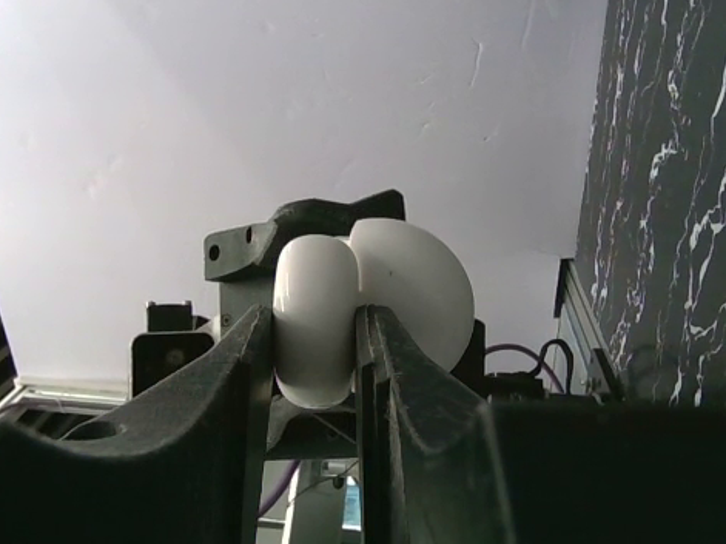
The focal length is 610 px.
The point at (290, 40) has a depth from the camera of 78 cm.
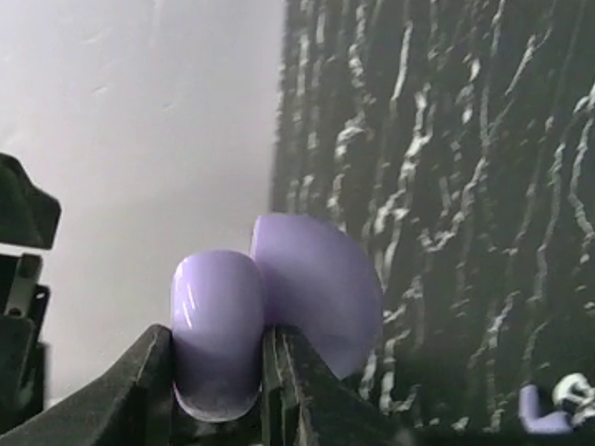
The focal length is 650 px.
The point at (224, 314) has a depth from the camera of 13 cm.
